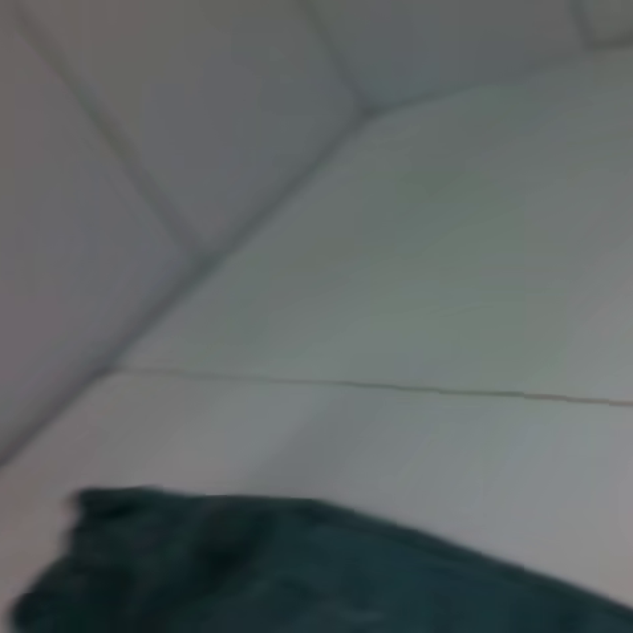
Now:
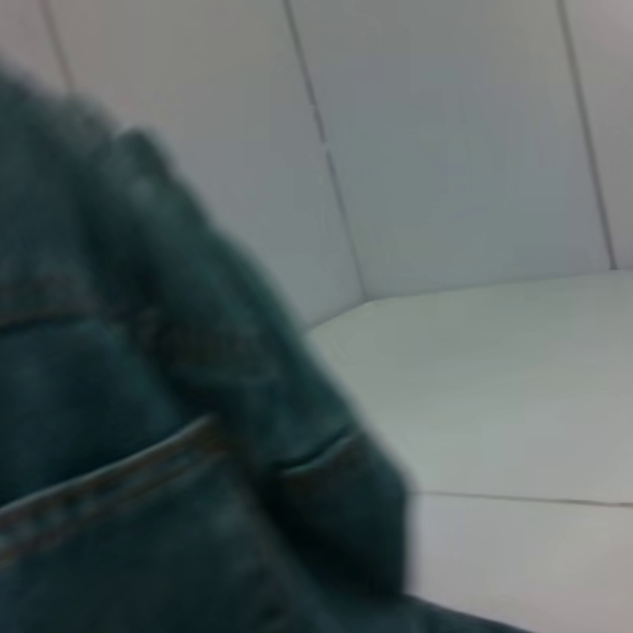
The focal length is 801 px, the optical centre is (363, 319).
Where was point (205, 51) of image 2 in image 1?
out of view
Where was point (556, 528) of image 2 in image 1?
[445, 420]
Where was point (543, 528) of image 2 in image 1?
[436, 420]
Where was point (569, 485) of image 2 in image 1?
[465, 366]
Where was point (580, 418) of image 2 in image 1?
[491, 277]
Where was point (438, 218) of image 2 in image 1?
[381, 24]
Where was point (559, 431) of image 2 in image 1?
[471, 297]
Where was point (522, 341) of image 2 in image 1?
[466, 164]
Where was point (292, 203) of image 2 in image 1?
[230, 51]
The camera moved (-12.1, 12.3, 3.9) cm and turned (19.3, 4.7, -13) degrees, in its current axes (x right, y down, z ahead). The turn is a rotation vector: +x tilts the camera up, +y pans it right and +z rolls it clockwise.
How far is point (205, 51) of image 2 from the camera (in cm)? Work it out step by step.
Same point in image 1: out of view, so can't triangulate
Depth by eye ≈ 91.4 cm
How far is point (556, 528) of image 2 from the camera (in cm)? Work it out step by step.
Same point in image 1: (445, 420)
Lens distortion: small
With the camera's turn undone = (445, 420) rotated by (-19.3, -4.7, 13) degrees = (324, 725)
Disparity in x = 324 − 556 = -232 px
Pixels from centre = 324 − 363 = -39 px
Depth = (focal length × move right − pixels from centre × move ahead) ÷ disparity = (801 × (-12.1) − (-39) × 3.9) ÷ (-232) = (-9692.1 − (-152.1)) ÷ (-232) = -9540 ÷ (-232) = 41.1 cm
